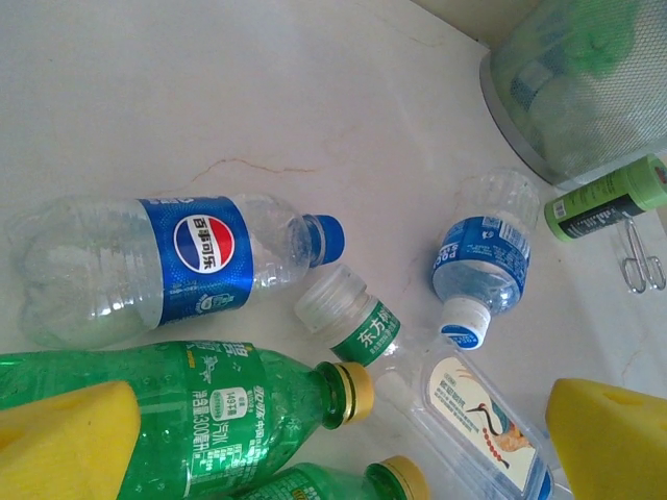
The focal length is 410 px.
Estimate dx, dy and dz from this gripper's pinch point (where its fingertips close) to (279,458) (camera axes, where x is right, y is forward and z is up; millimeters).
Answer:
(-24, 71, -50)

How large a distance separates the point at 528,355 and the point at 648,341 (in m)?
0.238

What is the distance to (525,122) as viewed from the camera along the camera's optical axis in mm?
447

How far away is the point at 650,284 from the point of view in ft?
1.748

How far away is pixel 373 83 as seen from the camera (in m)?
0.374

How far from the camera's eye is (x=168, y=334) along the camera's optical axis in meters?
0.202

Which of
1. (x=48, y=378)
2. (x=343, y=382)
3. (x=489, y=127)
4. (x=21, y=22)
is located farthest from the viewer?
(x=489, y=127)

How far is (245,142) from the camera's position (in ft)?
0.901

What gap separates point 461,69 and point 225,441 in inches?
18.53

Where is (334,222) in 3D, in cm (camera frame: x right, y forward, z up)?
(0.0, 24.3, 1.6)

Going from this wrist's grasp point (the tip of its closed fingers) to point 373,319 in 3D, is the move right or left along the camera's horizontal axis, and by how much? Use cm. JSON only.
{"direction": "right", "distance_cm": 1.9}

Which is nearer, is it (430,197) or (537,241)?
(430,197)

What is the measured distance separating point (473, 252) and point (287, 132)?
0.156 m

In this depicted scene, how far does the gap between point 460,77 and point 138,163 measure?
37.8 centimetres

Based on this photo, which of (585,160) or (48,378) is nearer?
(48,378)

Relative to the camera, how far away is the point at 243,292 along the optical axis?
0.189 m

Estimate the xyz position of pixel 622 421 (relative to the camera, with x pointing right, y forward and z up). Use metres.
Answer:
(0.050, 0.071, -0.030)

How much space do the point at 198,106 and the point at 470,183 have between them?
0.259 metres

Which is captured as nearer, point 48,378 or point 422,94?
point 48,378

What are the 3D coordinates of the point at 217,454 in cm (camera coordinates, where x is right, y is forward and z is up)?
(-4.2, 14.6, -7.4)

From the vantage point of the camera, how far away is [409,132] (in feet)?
1.232

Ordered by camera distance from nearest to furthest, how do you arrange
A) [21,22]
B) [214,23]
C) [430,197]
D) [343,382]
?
[343,382], [21,22], [214,23], [430,197]

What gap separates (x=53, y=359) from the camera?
0.464 ft

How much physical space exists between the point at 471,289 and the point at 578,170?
11.08 inches

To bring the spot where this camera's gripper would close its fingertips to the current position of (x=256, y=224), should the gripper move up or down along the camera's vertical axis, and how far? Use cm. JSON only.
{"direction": "up", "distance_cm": 4.7}

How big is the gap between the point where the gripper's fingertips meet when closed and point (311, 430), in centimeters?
9.9

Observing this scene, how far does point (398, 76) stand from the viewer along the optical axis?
1.314ft
